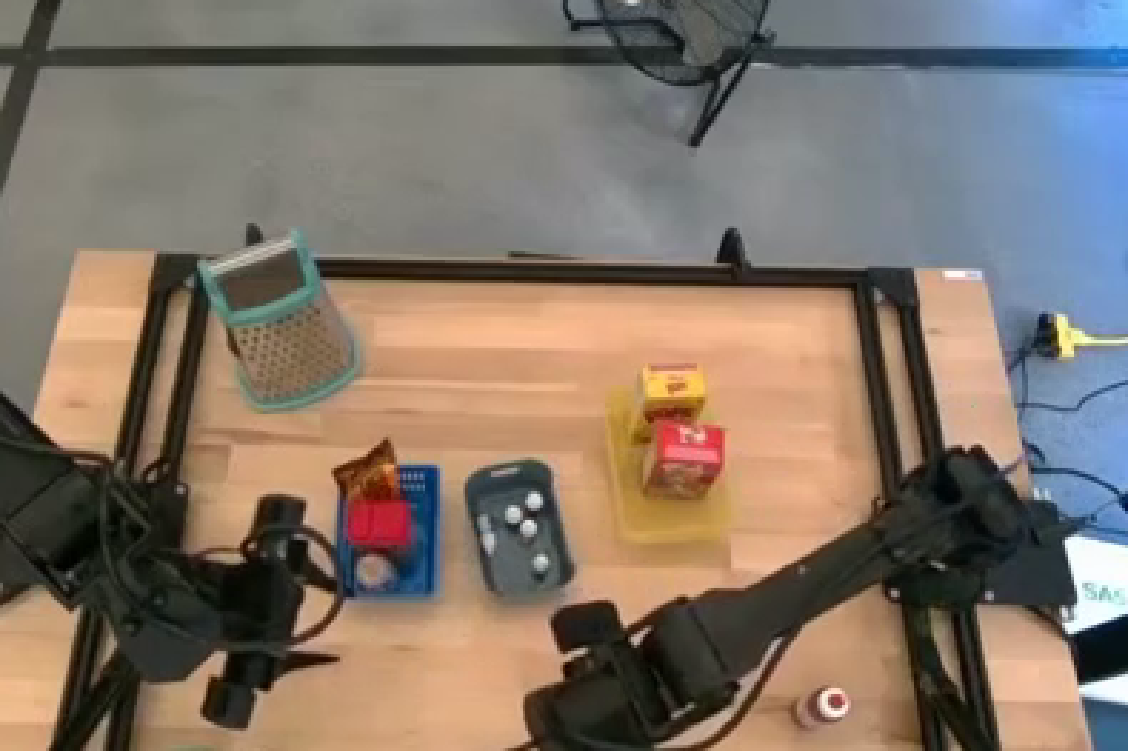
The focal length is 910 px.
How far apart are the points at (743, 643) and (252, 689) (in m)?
0.365
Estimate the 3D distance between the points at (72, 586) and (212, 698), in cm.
15.2
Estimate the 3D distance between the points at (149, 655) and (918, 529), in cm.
52.1
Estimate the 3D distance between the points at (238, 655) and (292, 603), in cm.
8.7
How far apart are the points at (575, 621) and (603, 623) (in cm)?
2.7
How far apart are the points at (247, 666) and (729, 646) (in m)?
0.363
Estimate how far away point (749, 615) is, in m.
0.637
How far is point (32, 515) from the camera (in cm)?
60.7
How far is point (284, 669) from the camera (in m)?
0.719
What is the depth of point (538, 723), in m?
0.680
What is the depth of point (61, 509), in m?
0.609
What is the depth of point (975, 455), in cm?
68.7
